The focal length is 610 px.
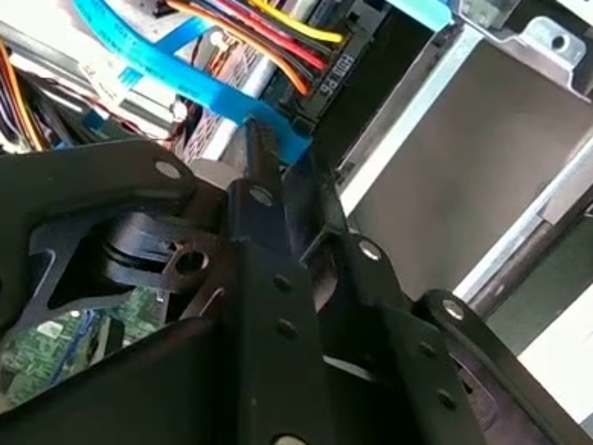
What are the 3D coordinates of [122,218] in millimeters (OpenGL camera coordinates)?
(-31, 1, -105)

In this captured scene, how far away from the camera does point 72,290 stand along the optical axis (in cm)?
10.7

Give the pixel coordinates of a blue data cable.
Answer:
(148, 57)

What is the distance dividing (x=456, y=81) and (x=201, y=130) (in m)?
0.128

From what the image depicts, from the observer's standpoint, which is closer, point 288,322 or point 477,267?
point 288,322

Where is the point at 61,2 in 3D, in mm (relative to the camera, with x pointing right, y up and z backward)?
(-113, 106, -277)

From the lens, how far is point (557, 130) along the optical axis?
0.644 feet

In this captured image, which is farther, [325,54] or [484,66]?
[484,66]

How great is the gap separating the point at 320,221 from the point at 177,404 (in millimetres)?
66

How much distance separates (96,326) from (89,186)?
0.251m

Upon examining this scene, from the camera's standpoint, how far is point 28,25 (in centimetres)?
27.9

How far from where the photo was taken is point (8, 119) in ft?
0.780

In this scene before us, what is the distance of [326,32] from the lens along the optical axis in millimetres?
147

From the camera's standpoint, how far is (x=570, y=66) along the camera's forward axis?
0.509 feet

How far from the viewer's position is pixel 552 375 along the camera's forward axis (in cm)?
43.9

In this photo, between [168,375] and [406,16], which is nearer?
[168,375]

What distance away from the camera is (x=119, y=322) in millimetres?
329

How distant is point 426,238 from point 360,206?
0.069m
